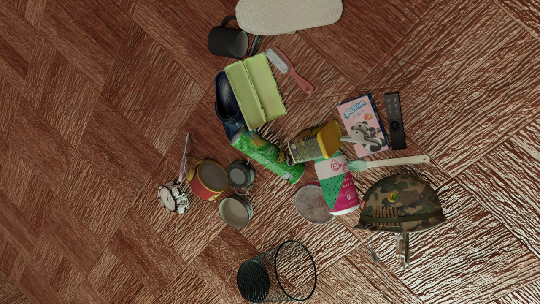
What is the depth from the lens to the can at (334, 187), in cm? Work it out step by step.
Opposite edges: (334, 153), (352, 211)
Real size across the view ≈ 16.6 cm
Size in the image = √((352 − 334)² + (211 − 153)²) = 61 px
Focal length ≈ 390 px
Depth = focal length × real size / size in the image = 390 × 16.6 / 61 = 106.1 cm
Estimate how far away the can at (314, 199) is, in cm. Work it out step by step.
Opposite edges: (305, 183), (323, 224)
Real size across the view ≈ 13.4 cm
Size in the image = √((323 − 305)² + (224 − 183)²) = 45 px
Depth = focal length × real size / size in the image = 390 × 13.4 / 45 = 116.1 cm
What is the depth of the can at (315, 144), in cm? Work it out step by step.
Opposite edges: (289, 151), (341, 134)
Real size across the view ≈ 14.7 cm
Size in the image = √((341 − 289)² + (151 − 134)²) = 55 px
Depth = focal length × real size / size in the image = 390 × 14.7 / 55 = 104.2 cm
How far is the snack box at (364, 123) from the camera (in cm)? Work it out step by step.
Opposite edges: (351, 99), (372, 154)
Real size across the view ≈ 15.2 cm
Size in the image = √((372 − 351)² + (154 − 99)²) = 59 px
Depth = focal length × real size / size in the image = 390 × 15.2 / 59 = 100.5 cm
